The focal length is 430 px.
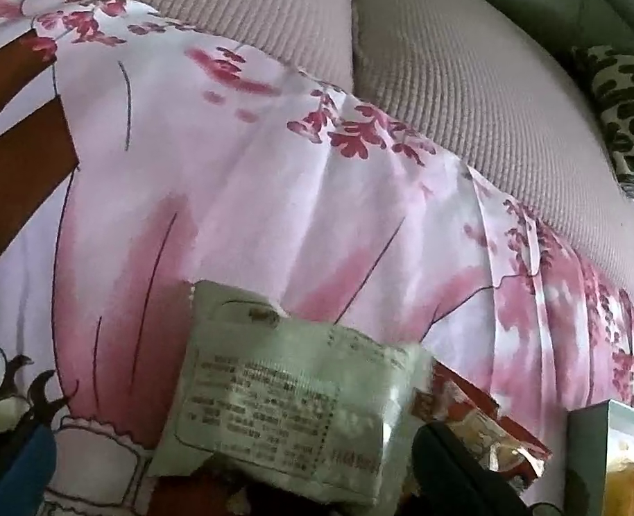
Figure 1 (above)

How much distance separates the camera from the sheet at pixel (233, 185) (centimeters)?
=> 16.4
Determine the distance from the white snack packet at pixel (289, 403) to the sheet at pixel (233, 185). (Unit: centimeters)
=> 8.9
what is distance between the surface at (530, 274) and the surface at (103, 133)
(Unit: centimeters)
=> 25.4
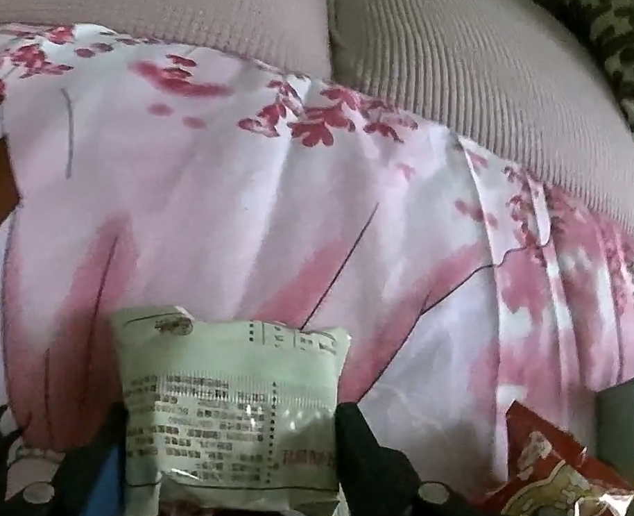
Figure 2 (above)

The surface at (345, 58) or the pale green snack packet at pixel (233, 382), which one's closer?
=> pale green snack packet at pixel (233, 382)
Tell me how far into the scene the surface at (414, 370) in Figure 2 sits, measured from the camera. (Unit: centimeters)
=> 15.7
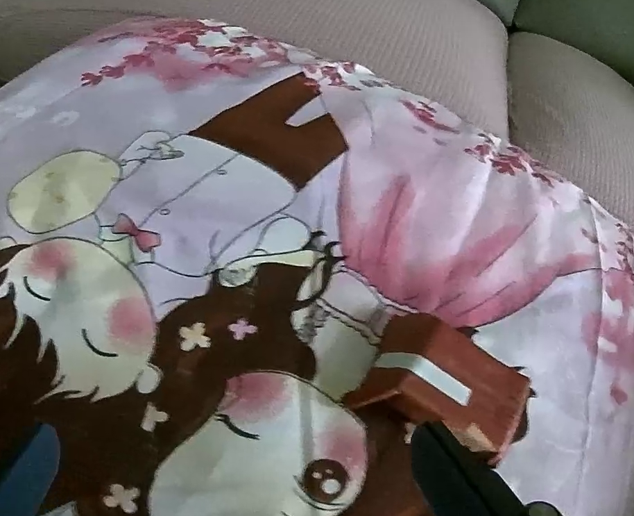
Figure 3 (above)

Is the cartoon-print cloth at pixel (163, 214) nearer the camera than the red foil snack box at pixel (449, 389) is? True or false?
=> False.
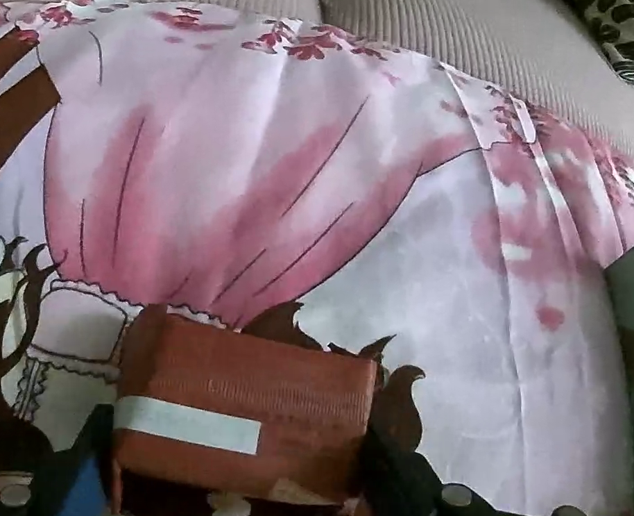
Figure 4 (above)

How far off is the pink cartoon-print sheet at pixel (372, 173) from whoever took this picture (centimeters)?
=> 18.2
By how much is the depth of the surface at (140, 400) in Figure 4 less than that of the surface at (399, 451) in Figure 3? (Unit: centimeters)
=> 8.3
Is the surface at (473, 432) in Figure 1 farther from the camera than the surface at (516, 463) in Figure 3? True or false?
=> False.
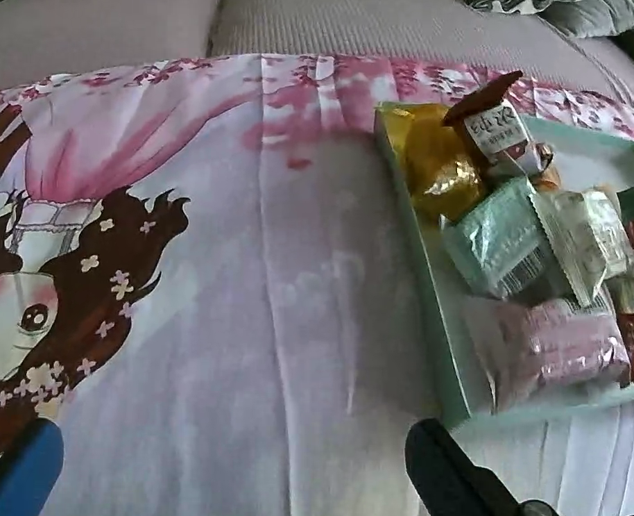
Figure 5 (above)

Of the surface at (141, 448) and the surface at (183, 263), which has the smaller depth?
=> surface at (141, 448)
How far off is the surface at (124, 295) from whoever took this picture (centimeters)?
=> 22.5
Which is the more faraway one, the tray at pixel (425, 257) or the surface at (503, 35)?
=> surface at (503, 35)
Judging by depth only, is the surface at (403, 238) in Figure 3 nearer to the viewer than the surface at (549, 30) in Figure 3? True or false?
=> True.
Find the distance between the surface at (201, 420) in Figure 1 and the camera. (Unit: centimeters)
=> 11.0
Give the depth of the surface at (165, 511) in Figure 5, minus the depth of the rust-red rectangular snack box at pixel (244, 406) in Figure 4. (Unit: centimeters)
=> 6.2
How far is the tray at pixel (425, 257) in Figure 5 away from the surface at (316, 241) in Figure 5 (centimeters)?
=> 6.8
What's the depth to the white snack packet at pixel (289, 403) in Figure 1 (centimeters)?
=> 11.4
